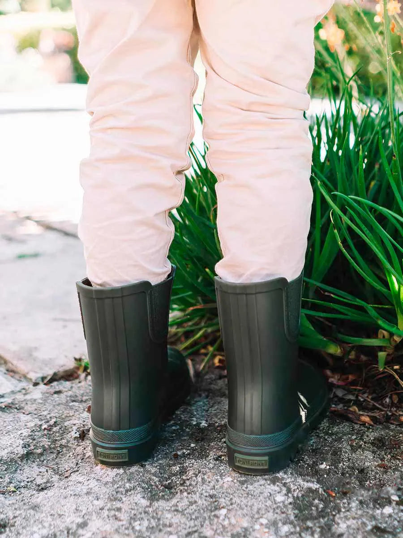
(1) Looking at this photo, is the boot sole at (272,453) or pixel (199,236) farther from where the picture was taken?
(A) pixel (199,236)
(B) the boot sole at (272,453)
Solution: A
(2) How far from pixel (127,167) is the boot sole at (272,453)?
(A) 0.370 meters
(B) 0.180 meters
Solution: A
(3) Please estimate how far pixel (199,236) lies from the green rubber boot at (130,367).
(A) 0.596 meters
(B) 0.293 meters
Solution: B
(4) How far from the camera would you say the green rubber boot at (130,367) is?
(A) 0.641 meters
(B) 1.123 meters
Solution: B
(5) Tell me how far it is between pixel (150,59) and pixel (0,449).
(A) 0.513 meters
(B) 0.361 meters
(C) 0.728 meters
Solution: A
(6) What's the depth to pixel (150,59)?
(A) 2.298 meters
(B) 1.056 meters
Solution: B
(7) Pixel (0,449) is how far from the camera?
(A) 0.587 meters
(B) 1.173 meters
Solution: B
